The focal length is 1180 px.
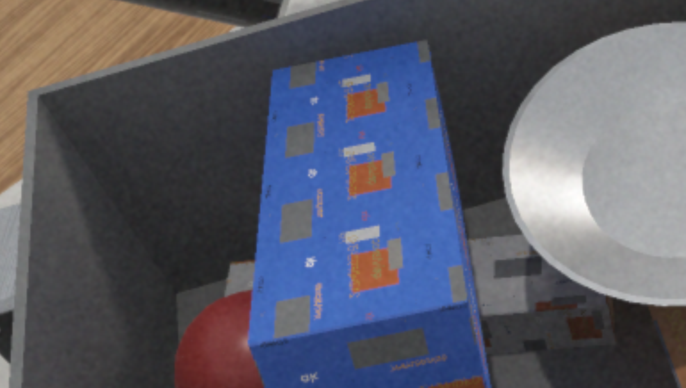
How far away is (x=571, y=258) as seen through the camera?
1.603 ft

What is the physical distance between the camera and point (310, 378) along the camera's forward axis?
41.2 cm

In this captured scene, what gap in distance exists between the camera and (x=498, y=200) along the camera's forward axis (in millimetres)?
672

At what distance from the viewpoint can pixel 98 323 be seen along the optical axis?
56.3 centimetres

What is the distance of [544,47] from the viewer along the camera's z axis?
0.59 meters

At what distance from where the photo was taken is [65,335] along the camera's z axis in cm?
52.0

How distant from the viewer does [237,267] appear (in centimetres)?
64.5

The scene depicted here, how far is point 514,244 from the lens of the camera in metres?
0.60

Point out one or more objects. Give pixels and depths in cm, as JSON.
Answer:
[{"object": "plate", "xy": [677, 164], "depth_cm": 51.7}, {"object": "box", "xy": [366, 273], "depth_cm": 42.1}]
